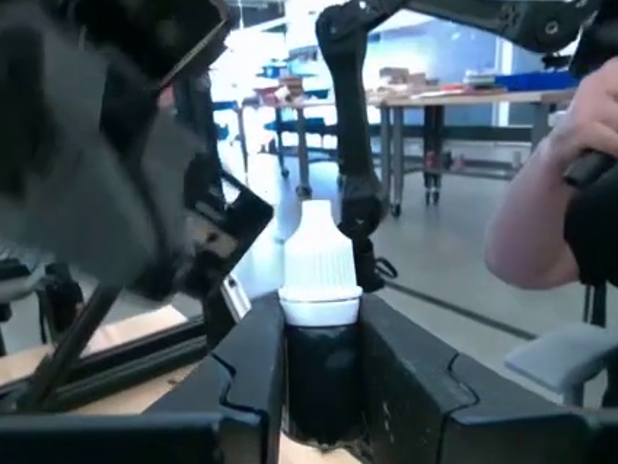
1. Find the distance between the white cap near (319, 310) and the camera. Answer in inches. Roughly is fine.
4
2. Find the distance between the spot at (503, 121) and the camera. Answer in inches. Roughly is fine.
143
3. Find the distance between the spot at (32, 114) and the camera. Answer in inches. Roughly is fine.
4
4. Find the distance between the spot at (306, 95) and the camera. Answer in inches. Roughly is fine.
179
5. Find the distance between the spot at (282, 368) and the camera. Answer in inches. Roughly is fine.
3
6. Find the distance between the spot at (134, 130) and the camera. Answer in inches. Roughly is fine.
6
